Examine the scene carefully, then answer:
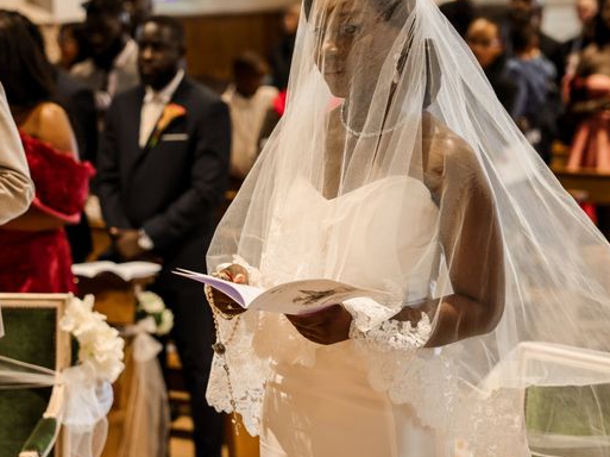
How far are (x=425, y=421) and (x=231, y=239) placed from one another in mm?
708

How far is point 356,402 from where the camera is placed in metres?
2.65

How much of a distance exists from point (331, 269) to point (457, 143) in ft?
1.21

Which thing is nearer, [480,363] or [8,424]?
[480,363]

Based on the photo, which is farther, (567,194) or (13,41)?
(13,41)

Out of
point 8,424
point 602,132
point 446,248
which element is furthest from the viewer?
point 602,132

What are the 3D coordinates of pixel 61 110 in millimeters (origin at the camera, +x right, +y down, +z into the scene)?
(-812, -394, 4262)

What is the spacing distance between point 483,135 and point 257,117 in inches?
195

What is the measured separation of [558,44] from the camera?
10.5 m

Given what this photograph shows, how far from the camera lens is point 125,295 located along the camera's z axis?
4.80 m

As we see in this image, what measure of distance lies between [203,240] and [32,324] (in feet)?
4.21

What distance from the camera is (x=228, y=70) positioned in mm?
17056

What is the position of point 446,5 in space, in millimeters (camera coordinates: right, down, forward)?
(703, -1108, 6311)

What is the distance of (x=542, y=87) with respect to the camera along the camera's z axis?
7.71 m

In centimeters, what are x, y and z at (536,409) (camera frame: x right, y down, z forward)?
(57, 45, 312)

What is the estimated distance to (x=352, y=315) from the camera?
254cm

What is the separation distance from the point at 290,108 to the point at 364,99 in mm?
304

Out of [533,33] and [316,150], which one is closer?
[316,150]

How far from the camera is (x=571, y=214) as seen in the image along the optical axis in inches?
115

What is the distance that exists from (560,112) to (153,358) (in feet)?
13.1

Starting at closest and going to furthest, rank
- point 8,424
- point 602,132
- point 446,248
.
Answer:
point 446,248 → point 8,424 → point 602,132

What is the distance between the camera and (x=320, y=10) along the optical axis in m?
2.61

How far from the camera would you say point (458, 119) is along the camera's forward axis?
279cm
